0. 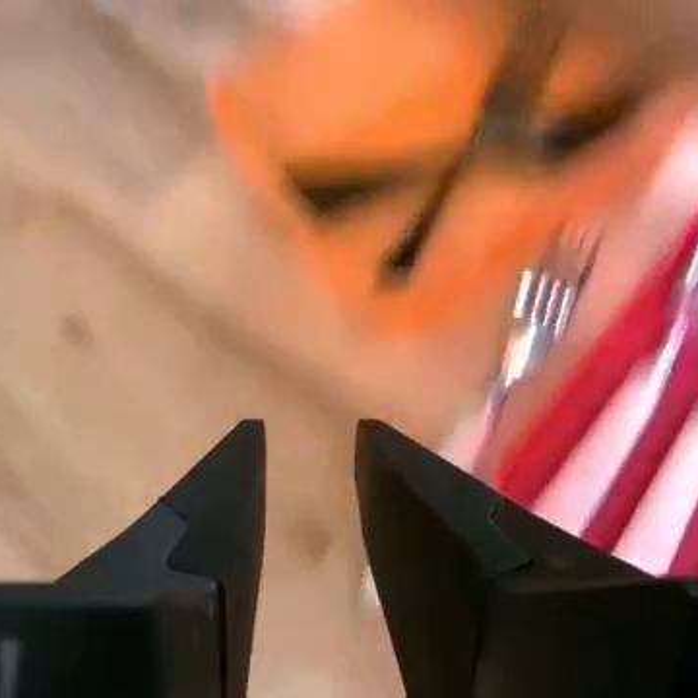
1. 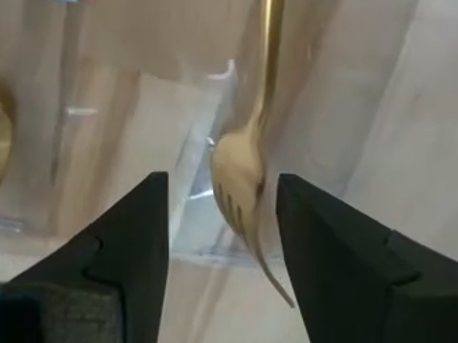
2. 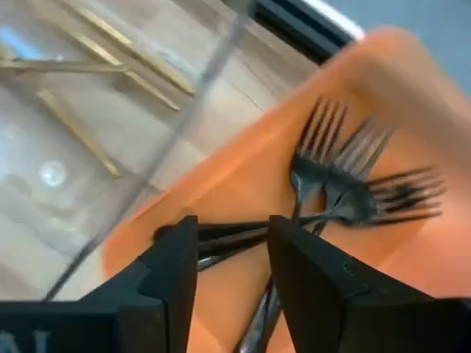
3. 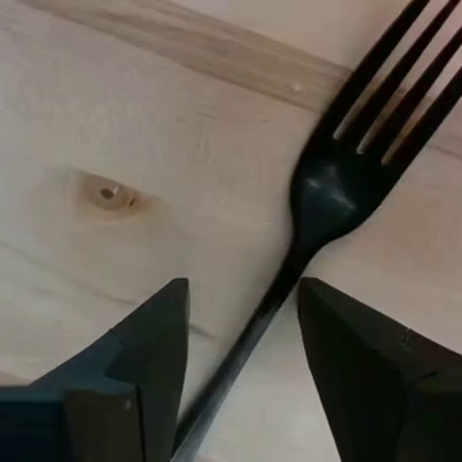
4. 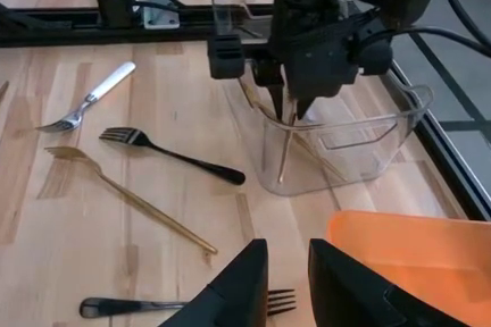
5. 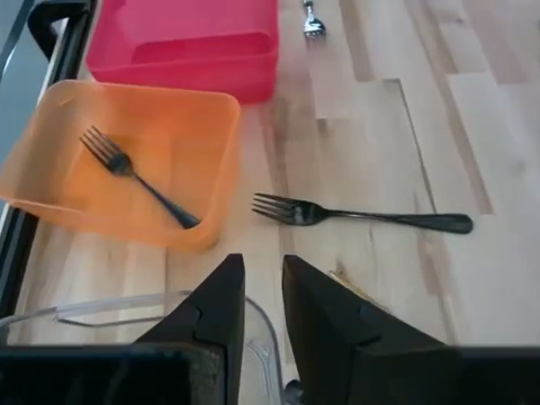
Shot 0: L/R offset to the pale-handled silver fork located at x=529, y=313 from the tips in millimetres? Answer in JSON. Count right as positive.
{"right_mm": 102}
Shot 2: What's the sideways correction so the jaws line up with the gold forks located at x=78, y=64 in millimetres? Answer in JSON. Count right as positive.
{"right_mm": -98}
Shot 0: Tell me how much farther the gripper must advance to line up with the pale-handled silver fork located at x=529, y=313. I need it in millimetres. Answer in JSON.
{"result_mm": 160}
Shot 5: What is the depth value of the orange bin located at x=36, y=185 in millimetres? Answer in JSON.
{"result_mm": 327}
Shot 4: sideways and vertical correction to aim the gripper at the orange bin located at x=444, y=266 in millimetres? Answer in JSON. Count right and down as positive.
{"right_mm": 161, "down_mm": 130}
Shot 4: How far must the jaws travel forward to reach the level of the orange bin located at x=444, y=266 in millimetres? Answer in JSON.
{"result_mm": 203}
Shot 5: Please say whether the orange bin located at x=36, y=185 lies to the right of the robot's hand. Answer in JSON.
{"result": false}
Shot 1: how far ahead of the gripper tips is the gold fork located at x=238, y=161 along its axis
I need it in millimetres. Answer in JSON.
{"result_mm": 27}
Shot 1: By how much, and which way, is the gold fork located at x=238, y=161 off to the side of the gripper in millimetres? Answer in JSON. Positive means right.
{"right_mm": 6}
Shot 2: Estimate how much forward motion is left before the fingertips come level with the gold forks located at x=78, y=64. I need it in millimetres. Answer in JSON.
{"result_mm": 136}
